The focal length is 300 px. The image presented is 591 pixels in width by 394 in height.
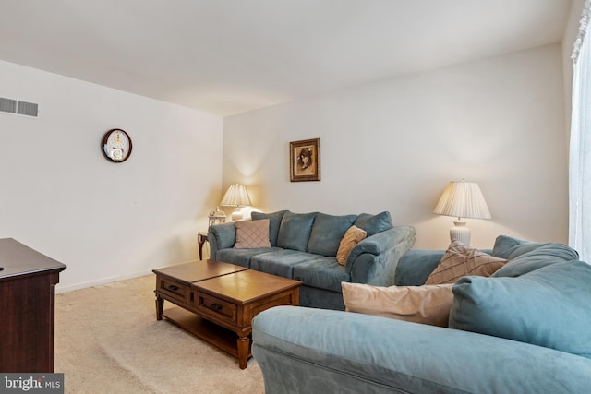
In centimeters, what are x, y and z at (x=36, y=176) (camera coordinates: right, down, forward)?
(-279, -22, 319)

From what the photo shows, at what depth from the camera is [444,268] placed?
1.53m

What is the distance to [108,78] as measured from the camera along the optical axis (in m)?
3.41

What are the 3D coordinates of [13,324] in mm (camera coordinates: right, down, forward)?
(-1160, 524, 1217)

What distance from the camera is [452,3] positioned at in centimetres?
202

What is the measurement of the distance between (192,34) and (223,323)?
2.26 meters

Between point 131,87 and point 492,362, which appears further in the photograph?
point 131,87

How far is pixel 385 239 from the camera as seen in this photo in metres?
2.59

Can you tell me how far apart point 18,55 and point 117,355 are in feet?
9.80

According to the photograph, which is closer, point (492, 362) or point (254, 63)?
point (492, 362)

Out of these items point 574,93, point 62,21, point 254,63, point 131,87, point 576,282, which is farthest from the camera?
point 131,87

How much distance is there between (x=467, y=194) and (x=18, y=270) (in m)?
3.02

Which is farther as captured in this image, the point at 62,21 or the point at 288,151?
the point at 288,151

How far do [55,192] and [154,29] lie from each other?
7.36ft

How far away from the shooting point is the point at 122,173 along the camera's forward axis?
3.87 metres

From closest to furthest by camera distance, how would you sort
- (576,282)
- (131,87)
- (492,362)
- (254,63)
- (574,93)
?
(492,362) < (576,282) < (574,93) < (254,63) < (131,87)

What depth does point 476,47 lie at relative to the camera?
2625 mm

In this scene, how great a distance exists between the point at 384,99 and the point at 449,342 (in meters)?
3.16

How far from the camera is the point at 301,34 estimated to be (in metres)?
2.40

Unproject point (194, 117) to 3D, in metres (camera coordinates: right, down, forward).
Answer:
(-1.60, -1.26, 4.69)

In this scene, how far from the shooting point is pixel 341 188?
12.2ft

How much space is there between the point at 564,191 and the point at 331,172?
2.26 metres

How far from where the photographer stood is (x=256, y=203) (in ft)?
15.2
